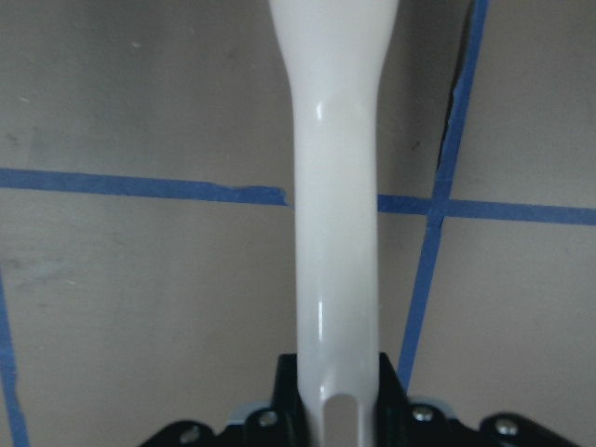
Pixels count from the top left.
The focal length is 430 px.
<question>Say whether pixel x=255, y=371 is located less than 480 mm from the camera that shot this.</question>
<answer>yep</answer>
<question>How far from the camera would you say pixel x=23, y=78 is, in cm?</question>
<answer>19.8 cm</answer>
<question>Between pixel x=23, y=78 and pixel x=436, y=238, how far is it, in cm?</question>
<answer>22.1 cm</answer>
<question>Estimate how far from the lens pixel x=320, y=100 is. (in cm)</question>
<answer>12.0 cm</answer>
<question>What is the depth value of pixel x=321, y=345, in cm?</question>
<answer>12.1 cm</answer>
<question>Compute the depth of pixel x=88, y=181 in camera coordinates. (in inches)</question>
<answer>8.5 in</answer>
